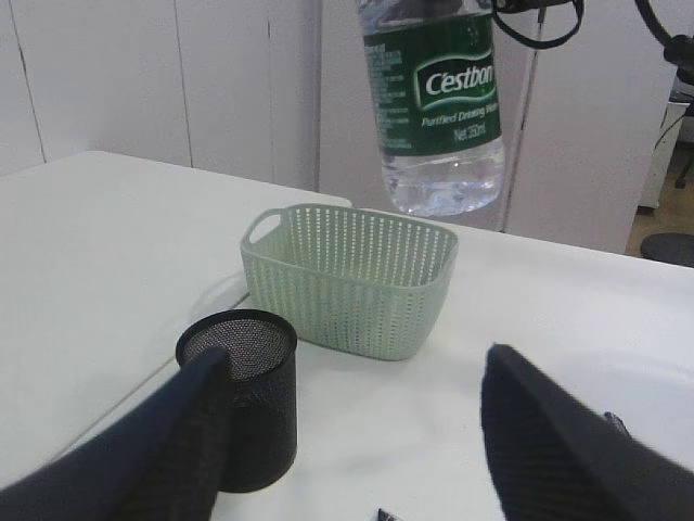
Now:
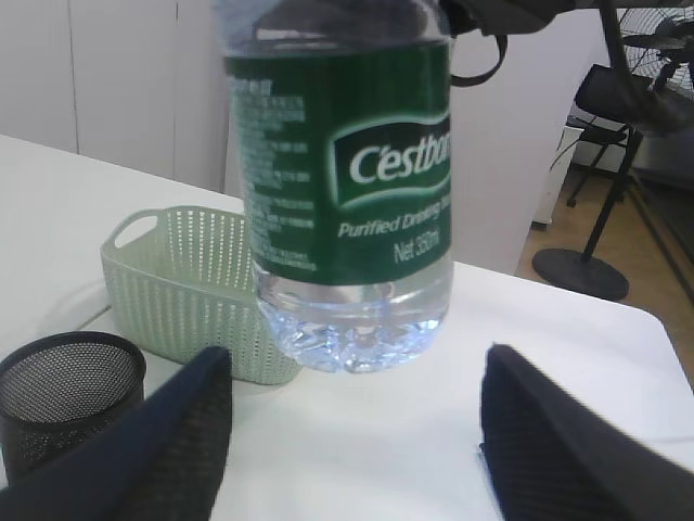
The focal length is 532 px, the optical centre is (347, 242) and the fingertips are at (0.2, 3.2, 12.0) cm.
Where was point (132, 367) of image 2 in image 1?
[284, 337]
